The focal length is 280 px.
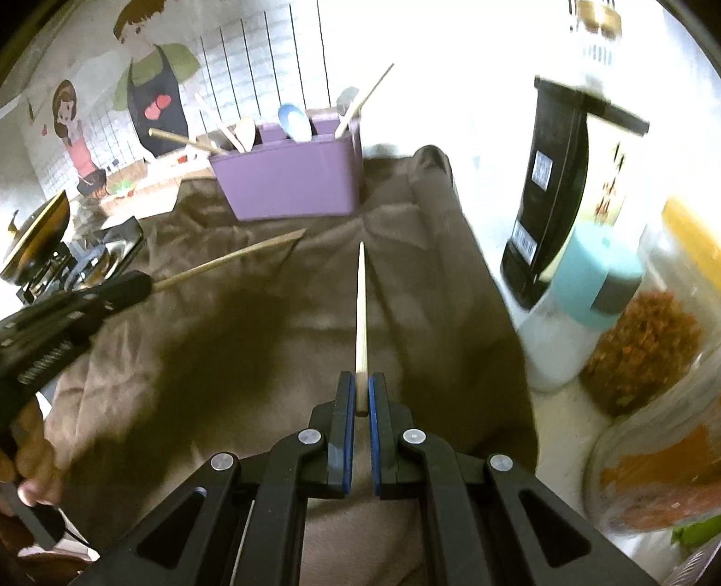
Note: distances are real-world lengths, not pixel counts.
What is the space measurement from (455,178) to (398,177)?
0.097 metres

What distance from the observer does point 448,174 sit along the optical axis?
0.301m

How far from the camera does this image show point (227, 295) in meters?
0.266

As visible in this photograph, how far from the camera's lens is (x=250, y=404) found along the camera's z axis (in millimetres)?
185

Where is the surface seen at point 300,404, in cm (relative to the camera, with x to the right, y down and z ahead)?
(-4.2, 7.7, 18.3)

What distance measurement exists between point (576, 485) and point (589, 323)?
11.8cm

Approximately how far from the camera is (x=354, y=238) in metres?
0.299

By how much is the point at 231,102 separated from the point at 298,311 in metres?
0.405

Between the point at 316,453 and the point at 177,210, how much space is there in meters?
0.484

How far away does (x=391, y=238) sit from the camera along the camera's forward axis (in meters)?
0.291

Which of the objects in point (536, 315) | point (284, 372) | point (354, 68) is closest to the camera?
point (536, 315)

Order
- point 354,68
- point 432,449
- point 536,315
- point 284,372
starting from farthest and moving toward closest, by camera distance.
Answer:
point 354,68 > point 284,372 > point 536,315 > point 432,449

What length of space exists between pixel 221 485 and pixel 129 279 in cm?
14.7

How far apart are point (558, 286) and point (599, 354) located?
8.2 cm

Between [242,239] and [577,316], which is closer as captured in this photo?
[577,316]

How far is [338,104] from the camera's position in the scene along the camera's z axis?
0.295 meters

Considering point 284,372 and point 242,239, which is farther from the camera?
point 242,239

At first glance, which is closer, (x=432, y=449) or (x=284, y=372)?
(x=432, y=449)

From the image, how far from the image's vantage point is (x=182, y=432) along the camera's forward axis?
0.552 ft

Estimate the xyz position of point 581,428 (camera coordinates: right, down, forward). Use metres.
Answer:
(0.165, 0.098, 0.144)

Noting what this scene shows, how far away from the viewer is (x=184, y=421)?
0.176m

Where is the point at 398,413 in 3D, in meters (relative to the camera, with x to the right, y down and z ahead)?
(0.014, 0.044, 0.096)

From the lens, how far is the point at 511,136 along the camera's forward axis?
19.7cm
